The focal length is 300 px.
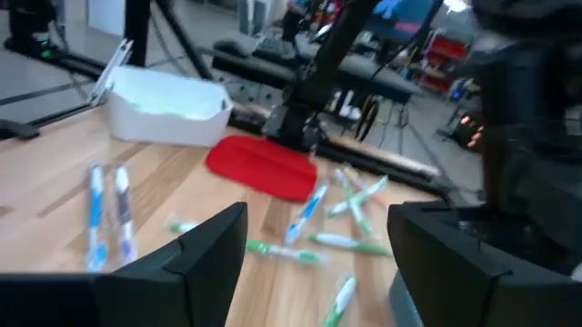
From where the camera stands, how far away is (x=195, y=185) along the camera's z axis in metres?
0.43

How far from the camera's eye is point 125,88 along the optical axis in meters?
0.53

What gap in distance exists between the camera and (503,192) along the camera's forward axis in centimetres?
21.1

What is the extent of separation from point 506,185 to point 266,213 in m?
0.29

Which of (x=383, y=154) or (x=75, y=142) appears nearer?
(x=75, y=142)

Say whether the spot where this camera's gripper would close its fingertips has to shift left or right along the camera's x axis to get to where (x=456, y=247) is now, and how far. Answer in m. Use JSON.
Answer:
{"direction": "right", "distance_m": 0.029}

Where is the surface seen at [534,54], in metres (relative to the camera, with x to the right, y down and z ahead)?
(0.169, -0.076, 0.203)

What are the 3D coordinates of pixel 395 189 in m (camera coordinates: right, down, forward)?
(0.219, 0.053, 0.622)

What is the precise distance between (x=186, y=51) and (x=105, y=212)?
14.77 inches

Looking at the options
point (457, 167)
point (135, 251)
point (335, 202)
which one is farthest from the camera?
point (457, 167)

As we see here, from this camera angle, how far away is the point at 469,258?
0.07 m

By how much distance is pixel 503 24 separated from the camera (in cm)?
21.9

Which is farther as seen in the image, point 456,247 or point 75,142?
point 75,142

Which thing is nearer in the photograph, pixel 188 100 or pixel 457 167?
pixel 188 100

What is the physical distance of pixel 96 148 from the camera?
1.434ft

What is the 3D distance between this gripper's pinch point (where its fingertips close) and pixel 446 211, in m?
0.16

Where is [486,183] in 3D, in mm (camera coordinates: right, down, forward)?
(151, 15, 228)

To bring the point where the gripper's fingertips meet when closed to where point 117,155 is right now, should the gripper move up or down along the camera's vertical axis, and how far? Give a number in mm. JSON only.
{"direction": "up", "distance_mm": 31}

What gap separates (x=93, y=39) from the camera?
3316mm

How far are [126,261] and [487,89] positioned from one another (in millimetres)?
345

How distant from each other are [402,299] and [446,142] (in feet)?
15.31

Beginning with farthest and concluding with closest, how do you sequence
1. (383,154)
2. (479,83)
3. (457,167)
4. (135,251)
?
(457,167) → (383,154) → (135,251) → (479,83)

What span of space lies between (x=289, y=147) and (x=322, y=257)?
0.961 feet

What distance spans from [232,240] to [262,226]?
31.9 centimetres

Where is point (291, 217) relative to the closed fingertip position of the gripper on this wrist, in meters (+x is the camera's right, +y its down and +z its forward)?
(-0.010, 0.060, 0.328)

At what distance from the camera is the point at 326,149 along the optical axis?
0.66m

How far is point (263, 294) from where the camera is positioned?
31.0cm
